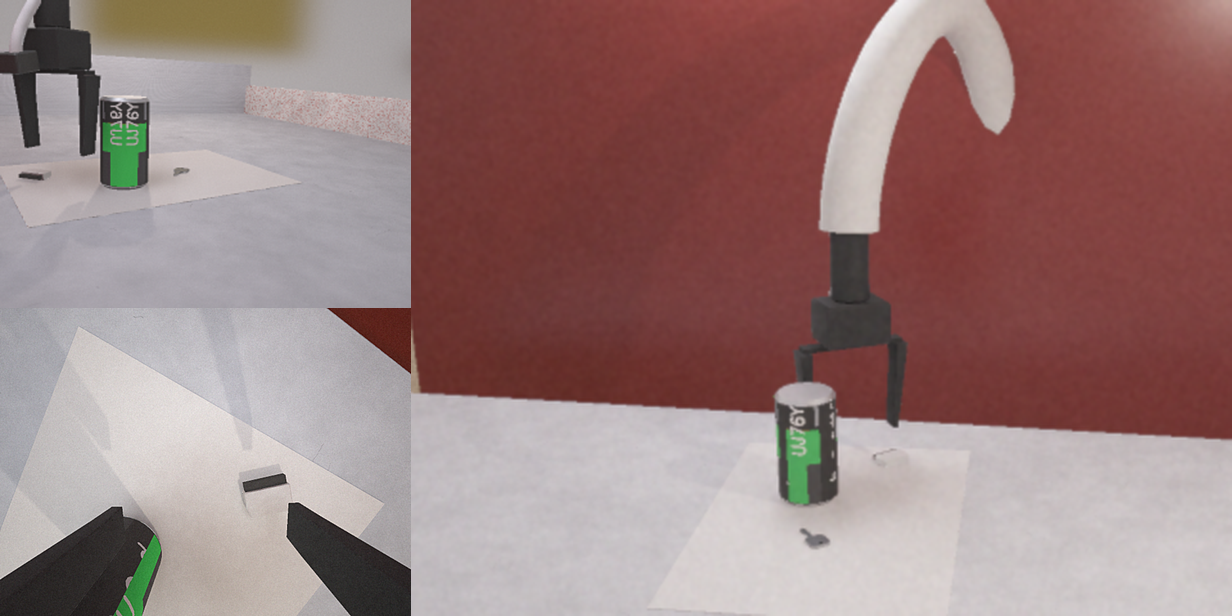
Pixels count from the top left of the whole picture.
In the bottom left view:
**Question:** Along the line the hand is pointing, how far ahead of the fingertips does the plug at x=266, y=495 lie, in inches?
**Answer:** Around 1.4 in forward.

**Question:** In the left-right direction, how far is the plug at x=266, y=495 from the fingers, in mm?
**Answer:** 47 mm right, more or less.

